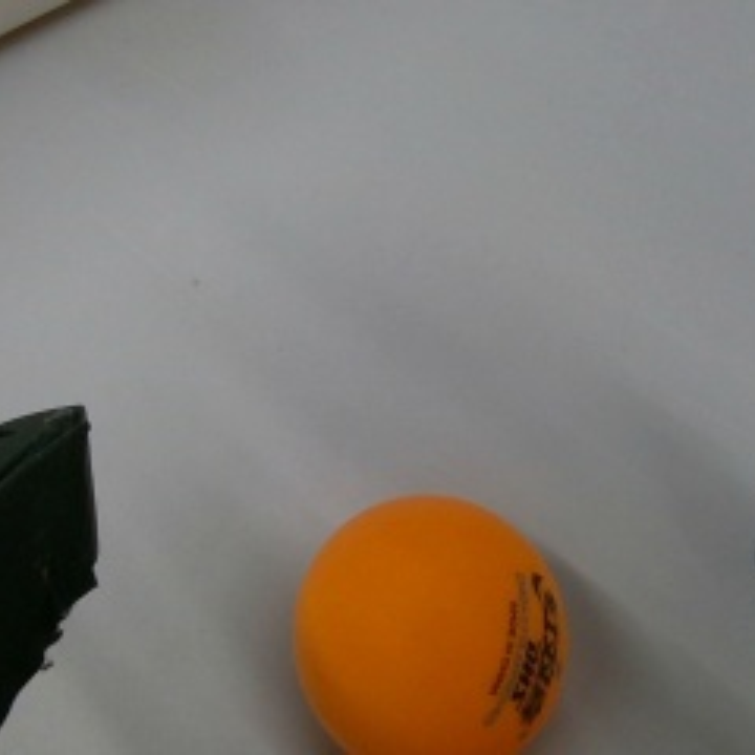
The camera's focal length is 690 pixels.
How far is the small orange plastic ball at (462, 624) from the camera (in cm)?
9.6
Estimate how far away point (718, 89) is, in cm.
19.4
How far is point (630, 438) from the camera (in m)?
0.138
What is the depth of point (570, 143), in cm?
18.6
